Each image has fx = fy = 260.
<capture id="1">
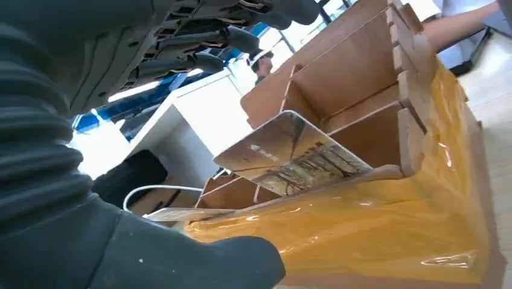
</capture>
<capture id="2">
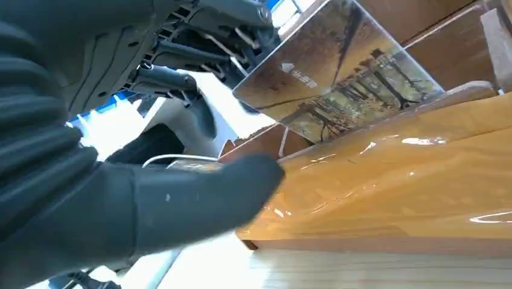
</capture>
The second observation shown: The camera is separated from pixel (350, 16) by 58mm.
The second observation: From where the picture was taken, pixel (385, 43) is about 63mm away.
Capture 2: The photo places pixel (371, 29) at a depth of 60mm.
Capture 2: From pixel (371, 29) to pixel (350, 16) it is 6mm.
